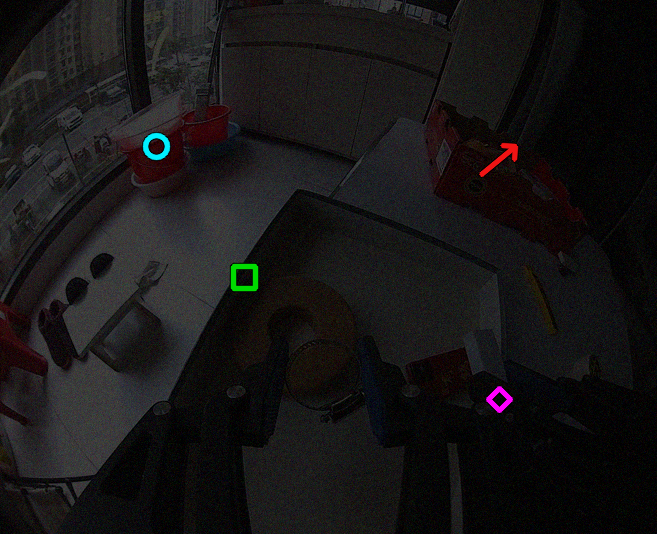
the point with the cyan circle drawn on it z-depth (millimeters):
794
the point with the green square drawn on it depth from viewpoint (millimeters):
162
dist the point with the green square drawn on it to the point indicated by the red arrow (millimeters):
585
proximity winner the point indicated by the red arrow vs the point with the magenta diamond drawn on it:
point with the magenta diamond drawn on it
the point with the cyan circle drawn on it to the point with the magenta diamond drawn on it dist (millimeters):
1234
